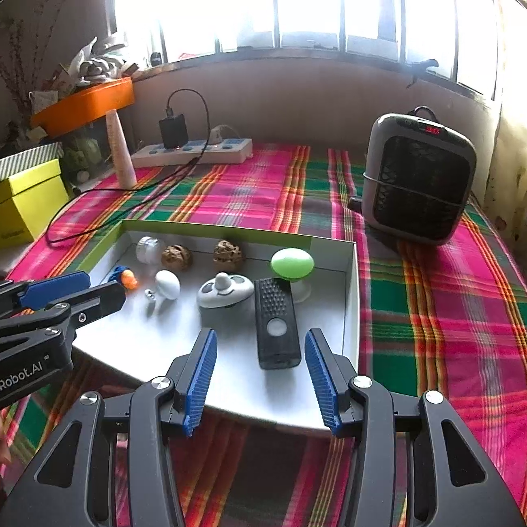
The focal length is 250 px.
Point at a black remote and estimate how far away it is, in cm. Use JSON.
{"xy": [277, 333], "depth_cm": 15.5}
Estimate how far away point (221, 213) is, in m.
0.29
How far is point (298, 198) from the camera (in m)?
0.30
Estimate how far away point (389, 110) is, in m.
0.40
